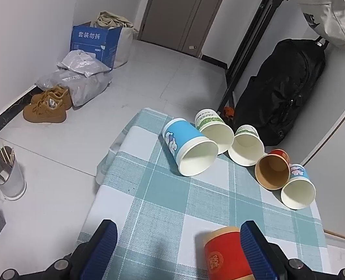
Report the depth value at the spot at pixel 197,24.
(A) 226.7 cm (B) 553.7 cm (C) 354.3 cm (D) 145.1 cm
A
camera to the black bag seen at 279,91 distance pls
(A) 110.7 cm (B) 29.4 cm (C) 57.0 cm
C
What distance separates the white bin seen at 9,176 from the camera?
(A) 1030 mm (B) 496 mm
B
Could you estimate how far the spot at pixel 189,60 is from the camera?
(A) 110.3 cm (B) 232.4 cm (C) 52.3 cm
B
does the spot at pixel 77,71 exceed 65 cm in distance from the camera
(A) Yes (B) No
A
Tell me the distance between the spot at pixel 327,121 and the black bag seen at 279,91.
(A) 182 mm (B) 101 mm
A
